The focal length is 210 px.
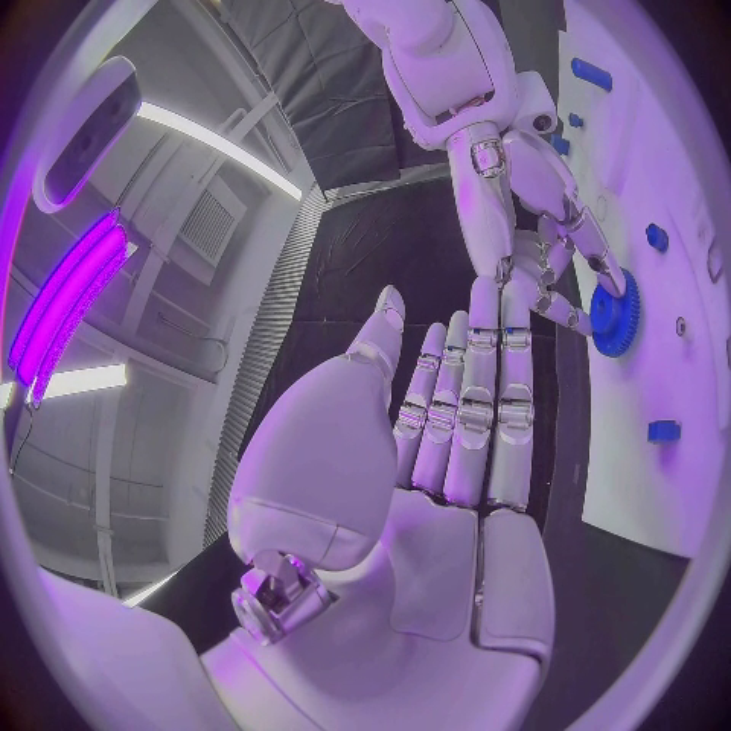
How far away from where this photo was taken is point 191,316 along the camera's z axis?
1.439 metres

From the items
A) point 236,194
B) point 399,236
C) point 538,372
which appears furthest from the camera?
point 236,194

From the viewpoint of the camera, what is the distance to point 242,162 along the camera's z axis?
1027 mm

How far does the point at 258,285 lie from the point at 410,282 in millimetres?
1496

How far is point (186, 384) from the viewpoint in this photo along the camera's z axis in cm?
140.0

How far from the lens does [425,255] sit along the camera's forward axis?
2.769ft

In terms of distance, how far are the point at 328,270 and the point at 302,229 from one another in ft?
1.993

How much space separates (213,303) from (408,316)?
1786 millimetres

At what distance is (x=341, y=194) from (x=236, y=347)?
1295 millimetres

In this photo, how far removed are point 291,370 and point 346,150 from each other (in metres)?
1.082

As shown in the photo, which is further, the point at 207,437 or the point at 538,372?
the point at 207,437

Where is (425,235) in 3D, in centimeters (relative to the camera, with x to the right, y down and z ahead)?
(26.3, -49.6, 87.1)

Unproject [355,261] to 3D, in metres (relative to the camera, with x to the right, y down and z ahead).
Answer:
(-0.073, -0.460, 1.053)

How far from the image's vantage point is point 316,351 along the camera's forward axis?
3.401ft

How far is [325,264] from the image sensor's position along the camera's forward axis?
46.61 inches

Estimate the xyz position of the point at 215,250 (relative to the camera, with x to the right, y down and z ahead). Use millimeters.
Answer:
(-1447, -887, 1517)

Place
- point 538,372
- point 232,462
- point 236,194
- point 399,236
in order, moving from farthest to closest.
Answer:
point 236,194 > point 232,462 > point 399,236 > point 538,372

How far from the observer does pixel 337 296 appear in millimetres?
1058

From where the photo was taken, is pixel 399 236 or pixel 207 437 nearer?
pixel 399 236

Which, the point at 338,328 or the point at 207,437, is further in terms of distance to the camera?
the point at 207,437

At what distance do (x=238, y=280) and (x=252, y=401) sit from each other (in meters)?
1.044

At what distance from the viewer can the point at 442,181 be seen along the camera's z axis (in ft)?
2.967

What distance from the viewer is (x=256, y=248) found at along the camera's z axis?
177.5cm
